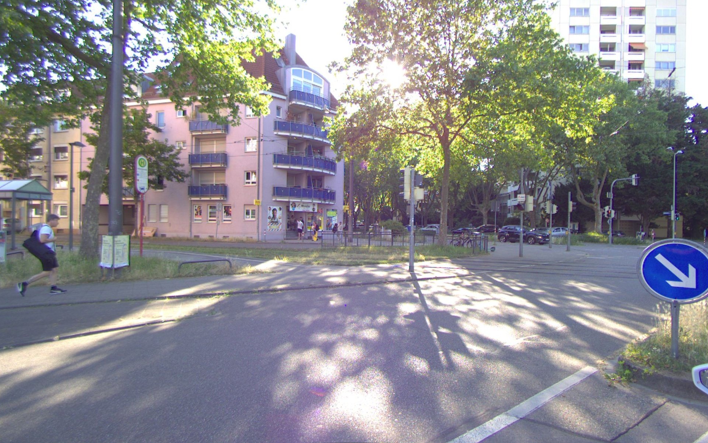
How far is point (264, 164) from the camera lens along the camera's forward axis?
30.9 meters

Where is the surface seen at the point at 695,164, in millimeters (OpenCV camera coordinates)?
(41875, -6754, 44330)

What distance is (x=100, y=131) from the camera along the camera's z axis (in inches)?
485

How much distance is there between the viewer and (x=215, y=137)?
3269 cm

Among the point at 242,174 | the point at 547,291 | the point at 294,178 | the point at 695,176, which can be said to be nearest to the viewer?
the point at 547,291

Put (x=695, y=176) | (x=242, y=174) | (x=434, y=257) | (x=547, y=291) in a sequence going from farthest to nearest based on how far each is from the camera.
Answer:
(x=695, y=176)
(x=242, y=174)
(x=434, y=257)
(x=547, y=291)

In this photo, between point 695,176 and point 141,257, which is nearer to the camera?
point 141,257

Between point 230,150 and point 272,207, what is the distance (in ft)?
19.6

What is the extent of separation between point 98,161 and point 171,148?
22661mm

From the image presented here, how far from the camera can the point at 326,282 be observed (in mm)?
9472

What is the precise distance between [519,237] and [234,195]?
2452cm

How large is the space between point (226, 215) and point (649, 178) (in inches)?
1966

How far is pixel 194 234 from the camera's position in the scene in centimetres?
2998

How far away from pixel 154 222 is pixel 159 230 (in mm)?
904

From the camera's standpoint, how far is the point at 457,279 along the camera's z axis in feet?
34.6

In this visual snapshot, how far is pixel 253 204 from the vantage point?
101 ft

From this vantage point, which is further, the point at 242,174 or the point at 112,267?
the point at 242,174

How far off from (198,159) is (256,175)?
5.65 m

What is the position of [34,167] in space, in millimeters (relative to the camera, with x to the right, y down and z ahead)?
(-32828, -5363, 37765)

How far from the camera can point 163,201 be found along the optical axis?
33.4 m

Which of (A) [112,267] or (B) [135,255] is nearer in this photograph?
(A) [112,267]

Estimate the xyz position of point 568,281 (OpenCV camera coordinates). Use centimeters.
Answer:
(596, 160, 1006)

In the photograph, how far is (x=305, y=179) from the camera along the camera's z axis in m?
33.6
